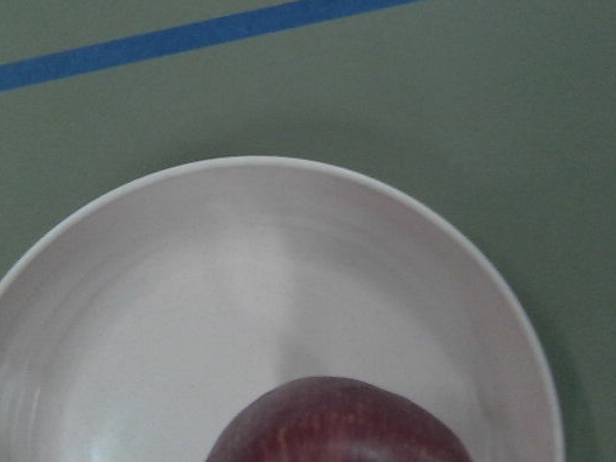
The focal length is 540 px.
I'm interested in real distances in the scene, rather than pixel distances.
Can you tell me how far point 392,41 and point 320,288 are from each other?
0.102 m

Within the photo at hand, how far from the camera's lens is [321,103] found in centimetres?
21.4

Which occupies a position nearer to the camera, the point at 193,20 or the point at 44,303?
the point at 44,303

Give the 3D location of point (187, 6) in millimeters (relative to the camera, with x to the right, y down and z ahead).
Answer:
(-48, -89, 213)

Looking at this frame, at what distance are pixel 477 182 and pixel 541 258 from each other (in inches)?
1.52

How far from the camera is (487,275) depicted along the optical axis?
0.190 meters

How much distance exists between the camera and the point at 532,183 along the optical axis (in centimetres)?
21.5

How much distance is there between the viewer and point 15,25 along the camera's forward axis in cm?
21.0

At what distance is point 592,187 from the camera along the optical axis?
21.5cm

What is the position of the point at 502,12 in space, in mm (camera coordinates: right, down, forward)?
(78, -87, 217)

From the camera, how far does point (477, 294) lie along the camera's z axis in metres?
0.192

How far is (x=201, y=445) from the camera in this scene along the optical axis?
0.201m

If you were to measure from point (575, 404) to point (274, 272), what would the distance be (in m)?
0.126

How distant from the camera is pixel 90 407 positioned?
200 mm

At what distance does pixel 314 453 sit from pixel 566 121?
0.159 metres

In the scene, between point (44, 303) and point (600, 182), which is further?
point (600, 182)

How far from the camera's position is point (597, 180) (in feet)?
0.707

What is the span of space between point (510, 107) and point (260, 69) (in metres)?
0.100

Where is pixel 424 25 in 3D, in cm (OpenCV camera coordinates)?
(4.6, -8.2, 21.6)

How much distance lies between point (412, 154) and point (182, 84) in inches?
3.72
